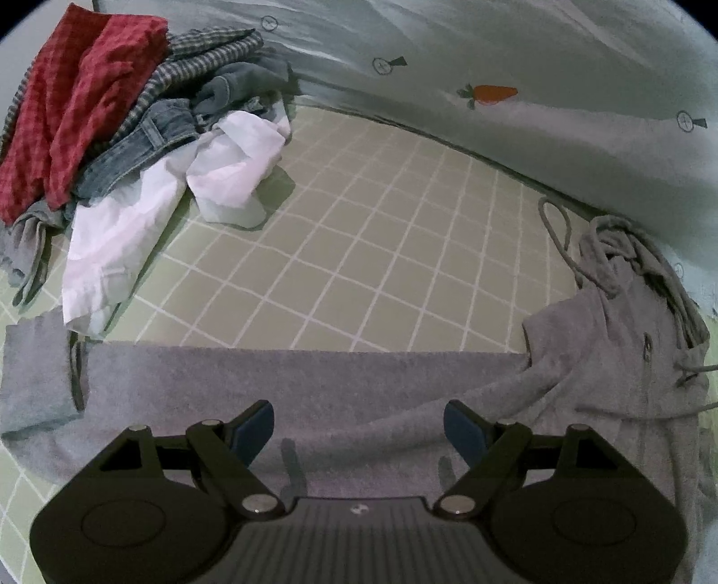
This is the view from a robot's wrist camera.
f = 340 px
Operator: Say the depth of the spot at pixel [303, 561].
Robot: About 4.5 cm
Operator: I'm wondering how far the spot at pixel [614, 341] is from the spot at pixel [303, 561].
Robot: About 34.2 cm
Operator: If you measured straight from the spot at pixel [600, 376] to the spot at pixel [410, 460] with a ruler, what would you get?
Robot: About 18.5 cm
Operator: Checking: how far is the spot at pixel [600, 376] from my camera right now?
Robot: About 23.4 cm
Operator: Distance of the spot at pixel [88, 273] from the lens?
Robot: About 19.4 cm
Operator: From this vantage point, how far off is the spot at pixel [524, 219]?
Robot: About 34.7 cm
